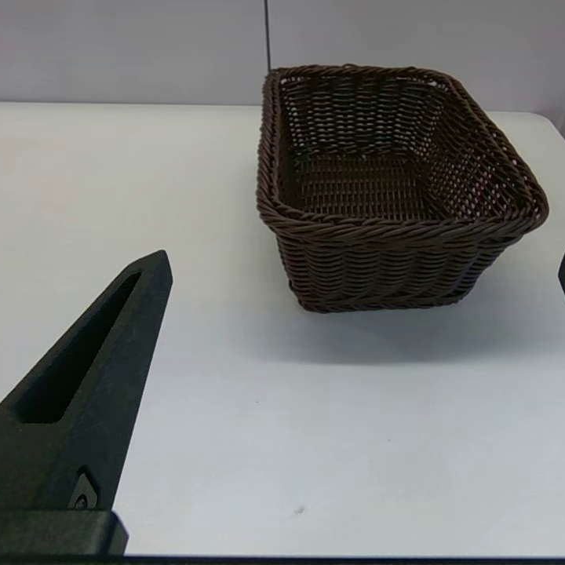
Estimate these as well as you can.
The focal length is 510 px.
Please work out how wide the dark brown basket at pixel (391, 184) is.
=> It's about 197 mm across.
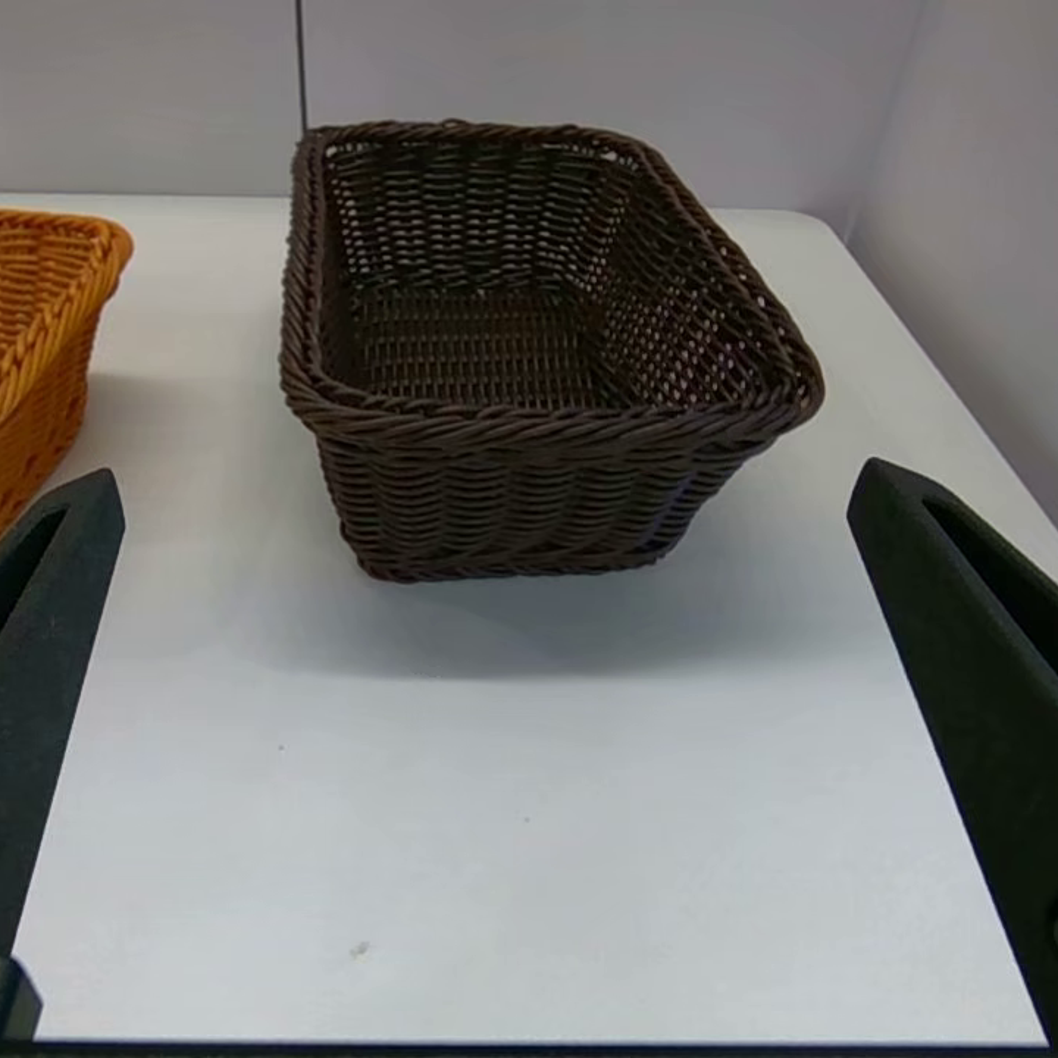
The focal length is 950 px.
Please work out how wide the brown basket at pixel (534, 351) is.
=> It's about 197 mm across.
